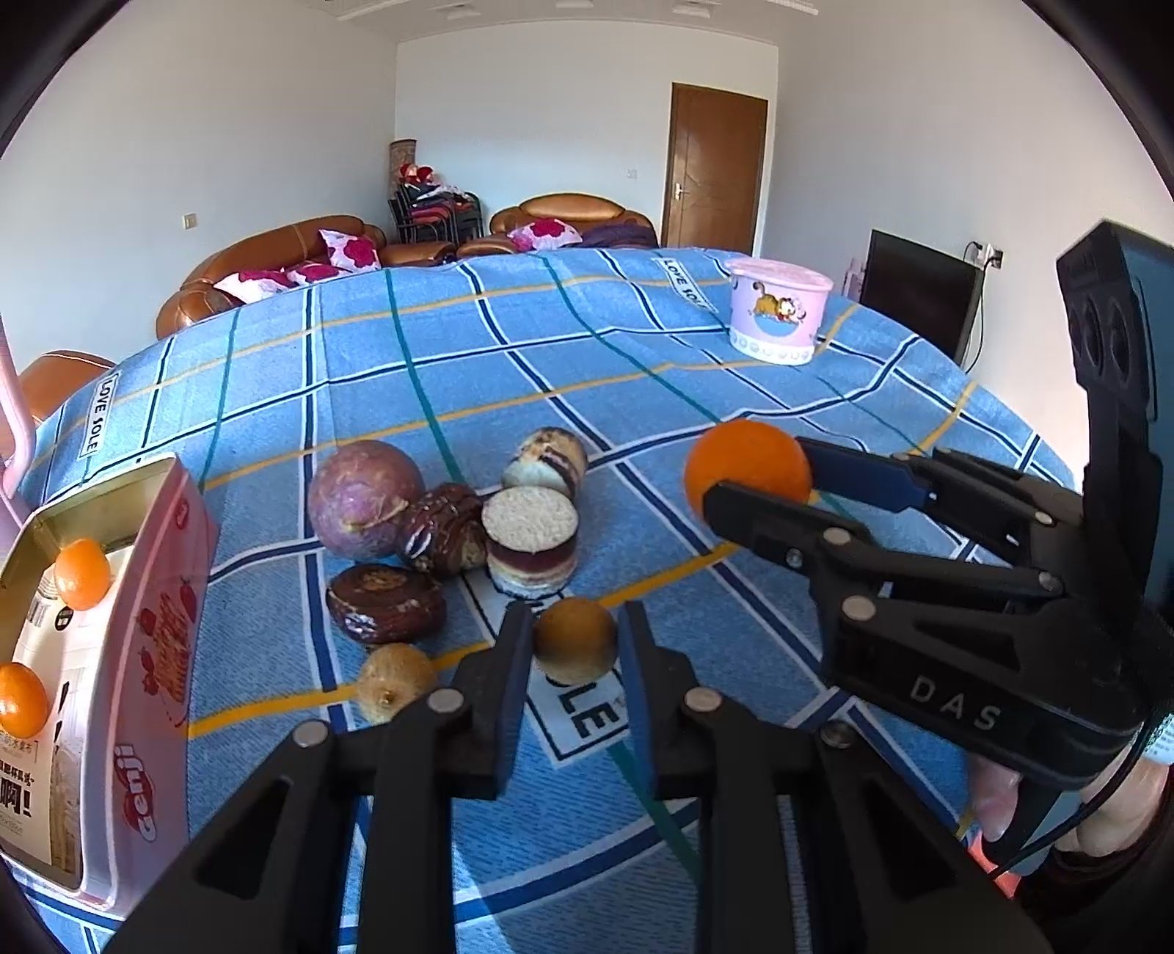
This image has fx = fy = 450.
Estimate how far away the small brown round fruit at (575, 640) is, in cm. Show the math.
Physical size ≈ 2.5 cm
Endpoints: (575, 596), (575, 685)
Apparent size = 685 − 596 = 89 px
Distance = focal length × physical size ÷ apparent size = 450 × 2.5 ÷ 89 = 12.6 cm
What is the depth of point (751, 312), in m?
0.35
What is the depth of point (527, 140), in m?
3.01
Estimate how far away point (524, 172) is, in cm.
320.3
